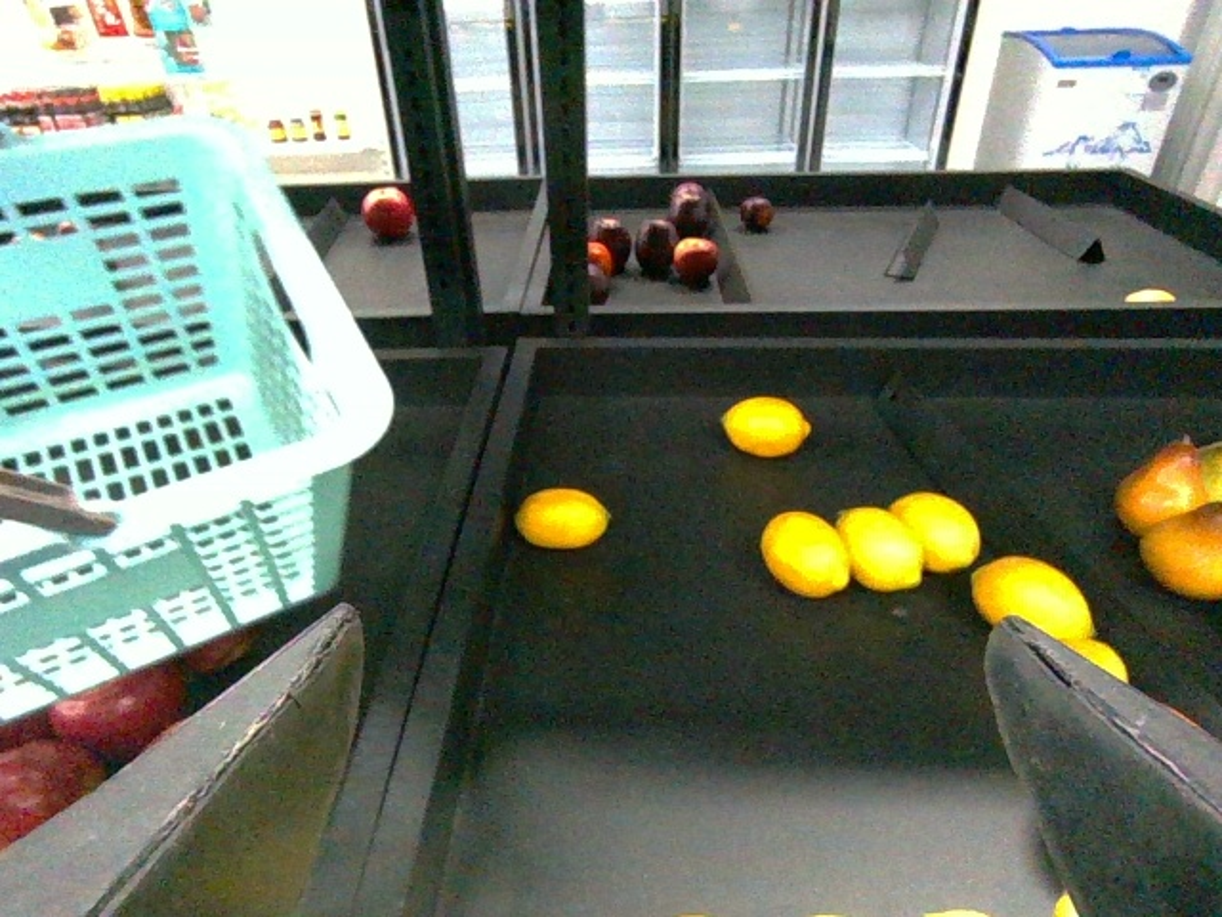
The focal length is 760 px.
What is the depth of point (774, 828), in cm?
49.3
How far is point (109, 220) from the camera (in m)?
0.45
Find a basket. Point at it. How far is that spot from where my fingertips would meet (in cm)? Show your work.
Where the fingertips would meet: pixel (671, 638), depth: about 10.0 cm
Basket: pixel (163, 392), depth: about 53.9 cm
Forward = object depth - fingertip depth = 53.9 - 10.0 = 43.9 cm
Right of the fingertips: about -32.8 cm
Down from the fingertips: about -7.6 cm
Total distance = sqrt(forward^2 + right^2 + down^2) = sqrt(43.9^2 + (-32.8)^2 + (-7.6)^2) = 55.3 cm
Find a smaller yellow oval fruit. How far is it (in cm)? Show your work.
Location: (558, 516)
Edges: (514, 518), (608, 518)
Span in the image = 608 - 514 = 94 px
Real span: about 8.9 cm
Distance from the camera = focal length * real span / span in the image = 760 * 8.9 / 94 = 72.0 cm
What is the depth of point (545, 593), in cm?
68.4
